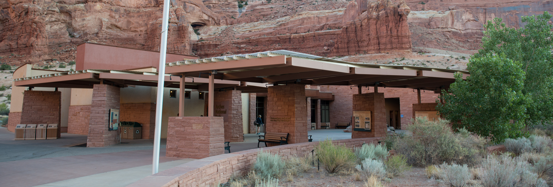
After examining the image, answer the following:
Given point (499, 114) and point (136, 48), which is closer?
point (499, 114)

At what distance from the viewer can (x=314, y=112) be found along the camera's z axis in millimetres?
29250

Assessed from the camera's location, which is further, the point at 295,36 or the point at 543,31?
the point at 295,36

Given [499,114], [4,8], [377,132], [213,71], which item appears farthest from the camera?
[4,8]

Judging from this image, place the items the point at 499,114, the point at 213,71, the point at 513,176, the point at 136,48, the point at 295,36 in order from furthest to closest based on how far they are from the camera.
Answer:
the point at 295,36 → the point at 136,48 → the point at 499,114 → the point at 213,71 → the point at 513,176

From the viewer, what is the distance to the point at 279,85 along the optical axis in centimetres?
1134

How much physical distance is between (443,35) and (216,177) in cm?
7599

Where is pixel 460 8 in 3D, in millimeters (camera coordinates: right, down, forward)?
(43856, -20256, 74125)

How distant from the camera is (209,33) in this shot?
71.7 metres

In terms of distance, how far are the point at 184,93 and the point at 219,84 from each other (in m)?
3.13

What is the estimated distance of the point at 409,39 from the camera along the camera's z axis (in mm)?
56625

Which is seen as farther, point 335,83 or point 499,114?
point 335,83

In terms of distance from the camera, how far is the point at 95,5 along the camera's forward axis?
2219 inches

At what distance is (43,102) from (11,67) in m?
39.2

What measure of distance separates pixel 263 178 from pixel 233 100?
8.13 metres

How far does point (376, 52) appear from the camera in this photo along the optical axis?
192ft

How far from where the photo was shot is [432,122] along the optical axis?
8.74 metres

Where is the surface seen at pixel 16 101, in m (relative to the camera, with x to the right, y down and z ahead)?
(-17.43, 0.56, 20.83)

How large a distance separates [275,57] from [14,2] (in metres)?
60.6

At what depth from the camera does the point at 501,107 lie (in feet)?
32.9

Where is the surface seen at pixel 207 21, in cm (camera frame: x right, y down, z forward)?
(-1633, -1717, 7394)

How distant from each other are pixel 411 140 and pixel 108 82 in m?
11.8

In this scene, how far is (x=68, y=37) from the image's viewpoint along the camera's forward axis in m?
53.9
